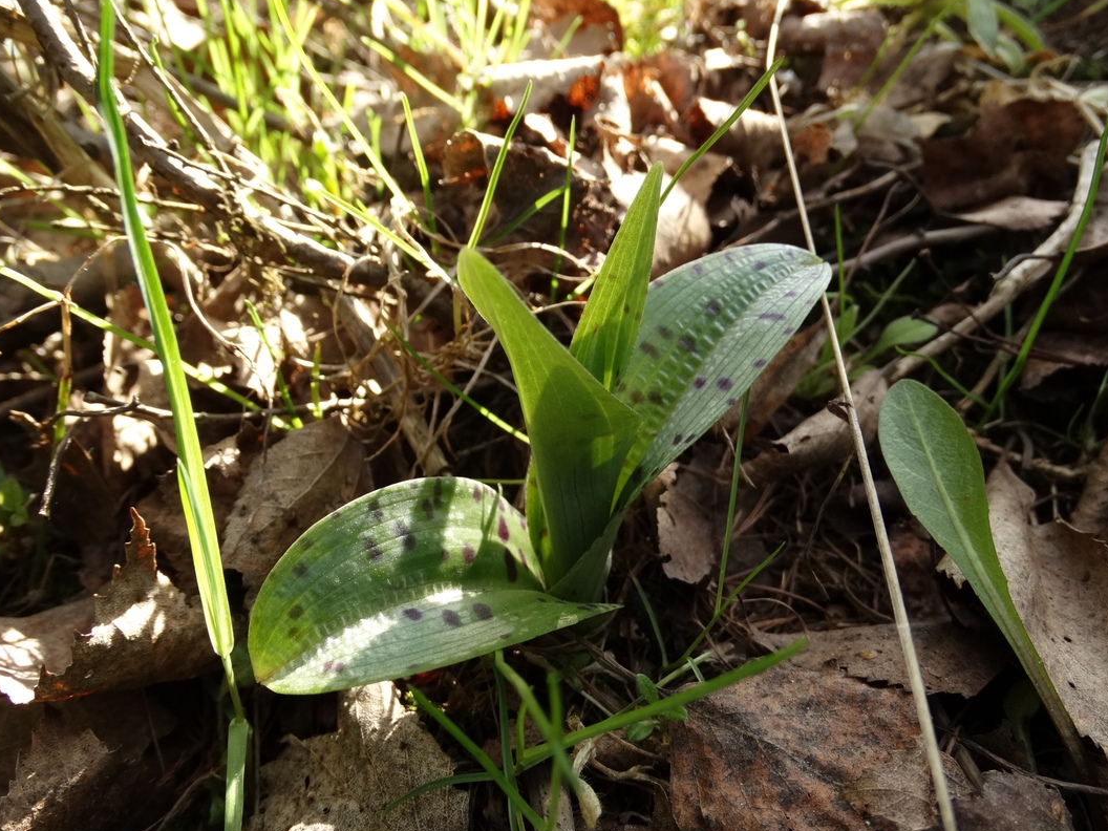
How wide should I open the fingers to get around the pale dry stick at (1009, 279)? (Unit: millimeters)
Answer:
about 6 millimeters
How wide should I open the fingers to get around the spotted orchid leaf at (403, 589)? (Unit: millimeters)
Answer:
about 34 millimeters
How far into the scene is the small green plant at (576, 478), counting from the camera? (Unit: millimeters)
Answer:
about 181 millimeters
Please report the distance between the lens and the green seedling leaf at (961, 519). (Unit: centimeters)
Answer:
about 19.5 centimeters
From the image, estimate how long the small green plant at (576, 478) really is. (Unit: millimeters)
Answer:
about 128 millimeters
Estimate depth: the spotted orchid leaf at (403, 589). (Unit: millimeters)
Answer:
about 182 millimeters
